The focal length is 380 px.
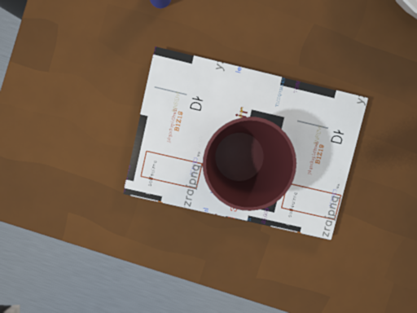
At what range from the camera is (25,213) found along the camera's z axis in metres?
0.419

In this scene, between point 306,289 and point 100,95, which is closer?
point 100,95

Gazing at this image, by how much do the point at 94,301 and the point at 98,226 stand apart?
88.6 centimetres

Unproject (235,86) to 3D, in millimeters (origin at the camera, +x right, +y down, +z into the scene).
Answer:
(28, -73, 397)

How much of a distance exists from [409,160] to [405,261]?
118mm

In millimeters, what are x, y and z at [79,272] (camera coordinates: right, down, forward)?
(-404, 361, 1179)

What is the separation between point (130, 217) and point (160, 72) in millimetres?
163

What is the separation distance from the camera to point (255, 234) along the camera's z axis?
43.1cm

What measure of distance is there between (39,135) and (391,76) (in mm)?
396

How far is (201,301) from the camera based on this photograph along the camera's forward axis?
1202 millimetres

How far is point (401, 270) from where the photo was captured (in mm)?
441

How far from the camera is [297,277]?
0.437 m

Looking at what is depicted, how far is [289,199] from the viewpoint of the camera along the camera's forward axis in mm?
410

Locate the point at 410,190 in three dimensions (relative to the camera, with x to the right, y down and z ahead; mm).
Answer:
(232, 39, 433)

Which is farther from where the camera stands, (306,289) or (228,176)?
(306,289)

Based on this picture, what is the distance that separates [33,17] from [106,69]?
0.093 meters

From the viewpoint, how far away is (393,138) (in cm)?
42.7

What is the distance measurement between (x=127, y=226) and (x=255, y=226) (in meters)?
0.145

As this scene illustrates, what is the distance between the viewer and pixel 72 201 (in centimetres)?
42.0

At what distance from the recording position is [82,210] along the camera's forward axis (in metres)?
0.421
